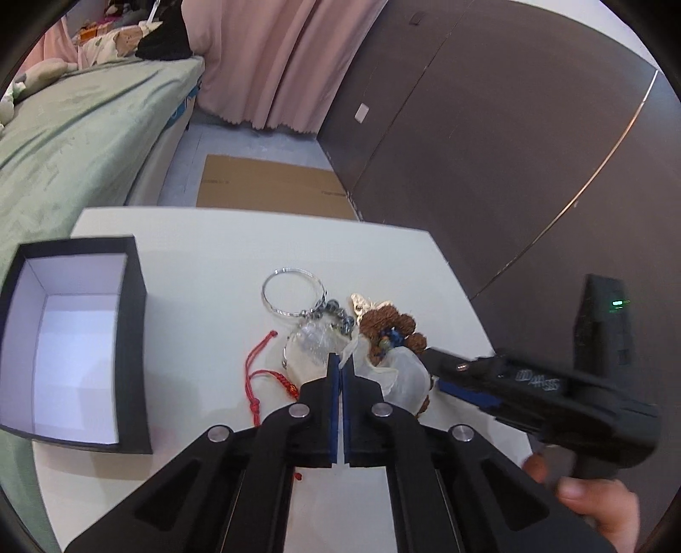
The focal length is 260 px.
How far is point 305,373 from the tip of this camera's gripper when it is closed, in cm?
3.5

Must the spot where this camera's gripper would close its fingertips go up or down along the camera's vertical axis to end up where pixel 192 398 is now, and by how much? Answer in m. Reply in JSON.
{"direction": "down", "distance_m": 0.031}

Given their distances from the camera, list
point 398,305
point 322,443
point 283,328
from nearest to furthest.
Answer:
point 322,443 < point 283,328 < point 398,305

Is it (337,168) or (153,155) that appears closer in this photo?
(153,155)

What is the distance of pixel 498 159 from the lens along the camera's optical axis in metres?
0.541

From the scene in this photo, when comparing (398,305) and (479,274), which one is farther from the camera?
(479,274)

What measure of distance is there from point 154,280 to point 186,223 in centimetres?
6.9

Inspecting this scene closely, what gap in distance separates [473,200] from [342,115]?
1003 mm

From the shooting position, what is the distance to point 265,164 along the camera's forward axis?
3.689 feet

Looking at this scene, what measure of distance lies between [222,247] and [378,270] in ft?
0.513

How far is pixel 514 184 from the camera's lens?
513 mm

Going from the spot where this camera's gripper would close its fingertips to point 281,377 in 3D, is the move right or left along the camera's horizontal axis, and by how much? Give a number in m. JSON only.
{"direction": "left", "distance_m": 0.039}

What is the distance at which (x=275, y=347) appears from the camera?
0.179 metres

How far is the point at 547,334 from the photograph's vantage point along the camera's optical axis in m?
0.460

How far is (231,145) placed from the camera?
1124 millimetres

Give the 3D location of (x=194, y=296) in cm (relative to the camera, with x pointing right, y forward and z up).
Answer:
(-10.8, 17.3, -0.4)

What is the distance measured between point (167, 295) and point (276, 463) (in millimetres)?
160

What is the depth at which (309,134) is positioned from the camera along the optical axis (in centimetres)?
150.4

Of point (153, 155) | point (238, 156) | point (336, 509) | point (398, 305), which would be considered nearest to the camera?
point (336, 509)

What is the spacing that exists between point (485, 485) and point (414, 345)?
0.527ft

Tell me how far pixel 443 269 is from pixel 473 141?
1.831ft

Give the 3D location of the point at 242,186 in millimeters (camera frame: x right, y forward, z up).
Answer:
(-401, 959, 428)

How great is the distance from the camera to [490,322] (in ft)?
1.984

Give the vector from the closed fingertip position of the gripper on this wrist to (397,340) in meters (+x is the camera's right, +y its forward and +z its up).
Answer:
(0.045, 0.070, -0.004)

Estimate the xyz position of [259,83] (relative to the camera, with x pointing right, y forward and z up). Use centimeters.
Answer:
(-43.2, 101.8, 111.4)

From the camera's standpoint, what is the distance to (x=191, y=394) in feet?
0.441

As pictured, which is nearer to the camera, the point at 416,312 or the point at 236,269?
the point at 236,269
